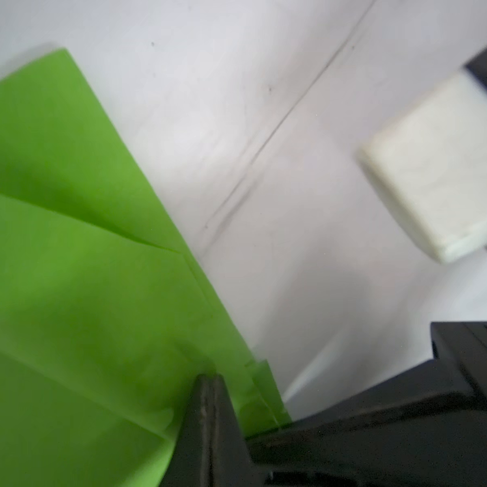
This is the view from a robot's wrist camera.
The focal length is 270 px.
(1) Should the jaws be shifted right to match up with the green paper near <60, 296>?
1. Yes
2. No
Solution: 2.
